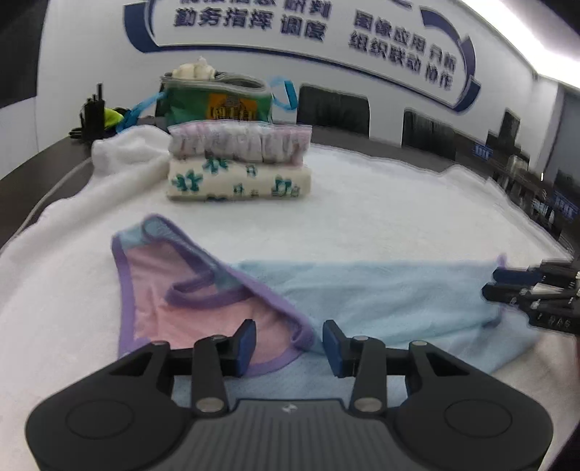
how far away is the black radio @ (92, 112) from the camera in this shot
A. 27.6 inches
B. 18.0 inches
B
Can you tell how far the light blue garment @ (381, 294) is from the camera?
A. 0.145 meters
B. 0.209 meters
B
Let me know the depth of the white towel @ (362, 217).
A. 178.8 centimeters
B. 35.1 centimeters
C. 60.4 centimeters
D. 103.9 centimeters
B
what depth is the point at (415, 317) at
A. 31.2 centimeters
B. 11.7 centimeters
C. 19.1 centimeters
C
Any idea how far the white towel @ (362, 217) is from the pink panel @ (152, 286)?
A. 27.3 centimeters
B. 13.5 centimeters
A
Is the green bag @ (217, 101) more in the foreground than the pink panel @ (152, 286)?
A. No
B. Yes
A
